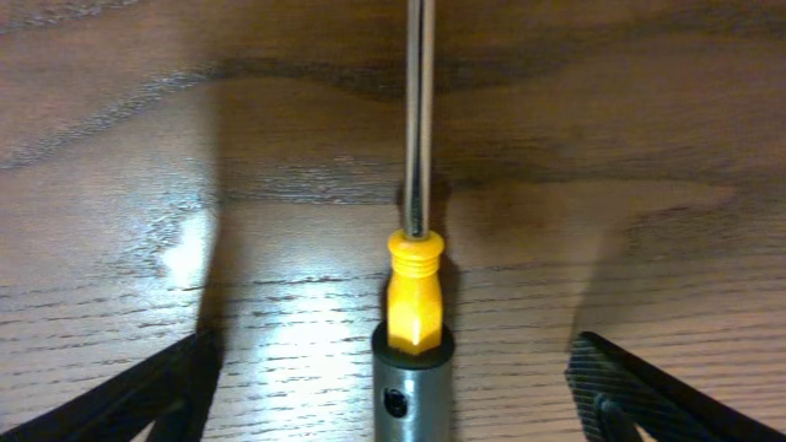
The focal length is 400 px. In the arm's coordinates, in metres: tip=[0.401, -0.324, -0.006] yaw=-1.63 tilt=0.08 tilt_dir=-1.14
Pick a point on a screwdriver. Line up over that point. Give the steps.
Screwdriver: pixel (414, 289)
Spot straight below the gripper: (388, 365)
Gap right in the image ≈ 0.004 m
Gap up in the image ≈ 0.027 m
Image right, in the arm's axes = (cos(yaw), sin(yaw)) = (cos(-1.63), sin(-1.63)) = (-0.059, -0.998)
Image up, in the arm's axes = (-sin(yaw), cos(yaw)) = (0.998, -0.059)
Move = gap right × image right + gap up × image up = 0.004 × (-0.059, -0.998) + 0.027 × (0.998, -0.059) = (0.027, -0.006) m
New position = tip + move = (0.401, -0.324) + (0.027, -0.006) = (0.428, -0.330) m
Length of the move = √(0.027² + (-0.006)²) = 0.028 m
Lined up before moving (within 0.02 m)? 0.028 ≥ 0.02, so no
